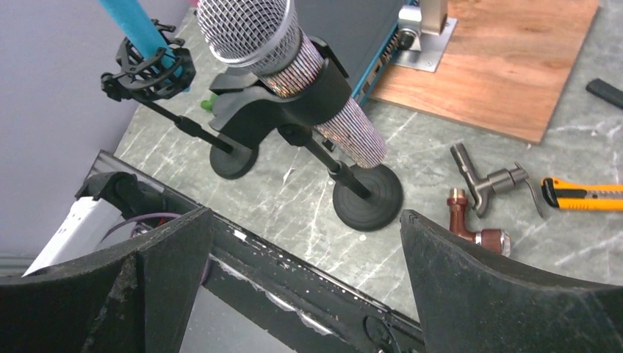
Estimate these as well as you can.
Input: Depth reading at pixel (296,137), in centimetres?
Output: 27.7
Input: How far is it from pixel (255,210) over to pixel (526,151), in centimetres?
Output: 43.7
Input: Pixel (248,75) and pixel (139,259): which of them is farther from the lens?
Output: pixel (248,75)
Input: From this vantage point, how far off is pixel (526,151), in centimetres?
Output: 43.1
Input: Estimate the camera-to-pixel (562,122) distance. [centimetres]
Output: 42.3
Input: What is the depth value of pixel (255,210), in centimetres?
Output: 58.2
